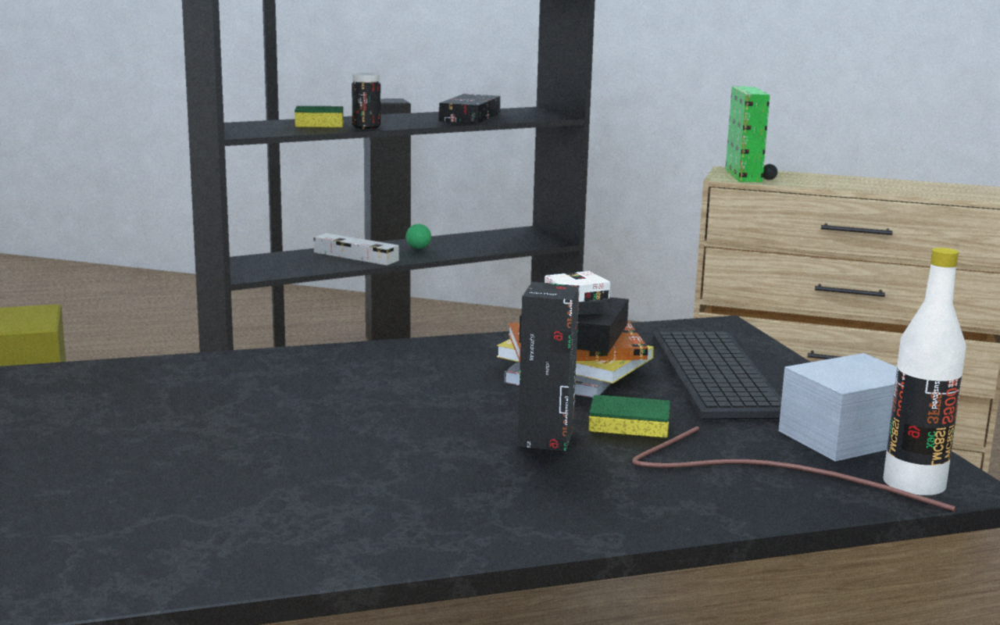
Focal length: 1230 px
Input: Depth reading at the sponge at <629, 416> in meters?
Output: Depth: 1.67m.
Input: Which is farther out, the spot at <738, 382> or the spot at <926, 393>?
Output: The spot at <738, 382>, it's more distant.
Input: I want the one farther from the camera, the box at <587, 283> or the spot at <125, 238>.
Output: The spot at <125, 238>, by depth.
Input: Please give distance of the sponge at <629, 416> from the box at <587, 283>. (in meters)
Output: ~0.26m
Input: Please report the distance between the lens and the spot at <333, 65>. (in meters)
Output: Somewhere near 4.50m.
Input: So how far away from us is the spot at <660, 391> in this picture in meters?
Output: Its depth is about 1.85m.
